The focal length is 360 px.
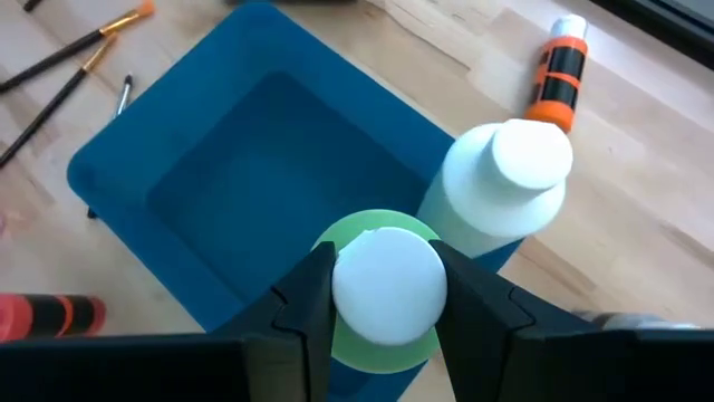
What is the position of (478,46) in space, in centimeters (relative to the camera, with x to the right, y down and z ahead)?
(10.9, -13.5, 32.2)

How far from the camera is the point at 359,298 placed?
8.2cm

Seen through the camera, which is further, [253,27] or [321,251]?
[253,27]

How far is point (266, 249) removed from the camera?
0.282 metres

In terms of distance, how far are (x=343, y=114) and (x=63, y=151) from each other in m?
0.249

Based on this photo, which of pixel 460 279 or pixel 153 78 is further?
pixel 153 78

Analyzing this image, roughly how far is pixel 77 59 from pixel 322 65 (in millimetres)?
252

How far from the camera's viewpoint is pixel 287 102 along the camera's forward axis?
0.315 metres

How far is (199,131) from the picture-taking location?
30.3cm

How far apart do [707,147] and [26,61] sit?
603 mm

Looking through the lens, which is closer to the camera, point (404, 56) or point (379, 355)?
point (379, 355)

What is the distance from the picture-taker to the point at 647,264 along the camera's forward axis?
263 mm

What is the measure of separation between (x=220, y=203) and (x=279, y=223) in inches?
2.07

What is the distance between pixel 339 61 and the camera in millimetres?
251

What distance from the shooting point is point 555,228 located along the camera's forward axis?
27.5 cm

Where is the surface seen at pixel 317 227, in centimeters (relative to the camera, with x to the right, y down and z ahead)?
(-2.9, 2.3, 28.4)

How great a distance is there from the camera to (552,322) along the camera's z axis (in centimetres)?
6.2

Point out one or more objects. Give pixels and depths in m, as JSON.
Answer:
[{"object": "white bottle", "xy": [508, 195], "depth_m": 0.132}, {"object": "green bottle", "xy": [379, 334], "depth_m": 0.081}]
